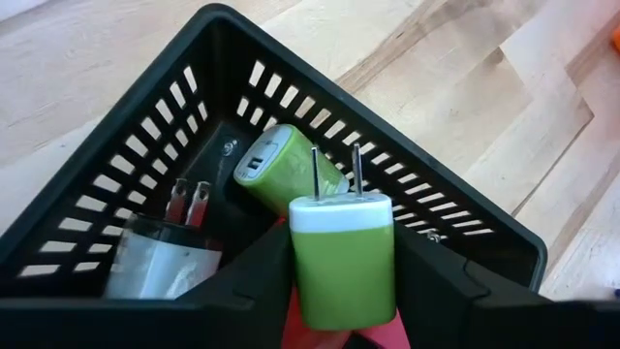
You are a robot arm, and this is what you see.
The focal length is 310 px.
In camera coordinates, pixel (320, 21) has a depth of seventeen centimetres.
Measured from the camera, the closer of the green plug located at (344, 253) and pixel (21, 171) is the green plug located at (344, 253).
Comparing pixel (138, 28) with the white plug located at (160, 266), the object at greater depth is pixel (138, 28).
